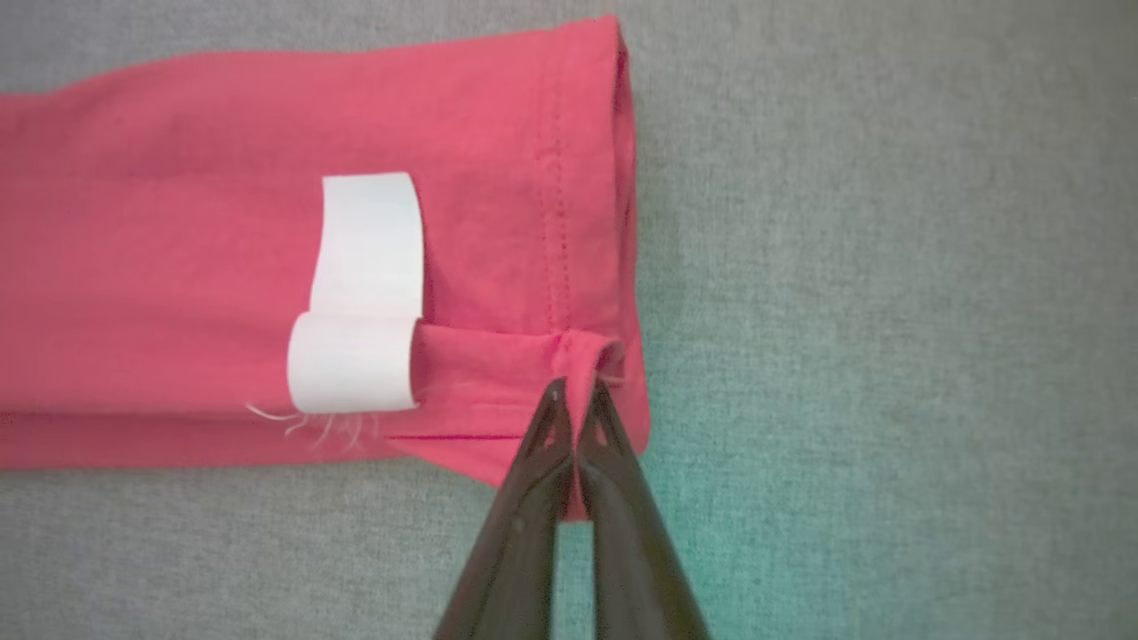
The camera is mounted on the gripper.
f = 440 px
> From the image, estimate how long the white tag located at column 349, row 343 really is. In cm, please. A rough figure will do. Reply in plain English.
It comes to about 6 centimeters.
> From this photo, how wide is the white tag located at column 349, row 343 in cm? A rough figure will do. Reply in plain English.
Something like 3 centimeters.
> Camera-to-white tag located at column 349, row 343 range in cm? A rough figure will do. Reply in plain English.
Roughly 10 centimeters from the viewpoint.
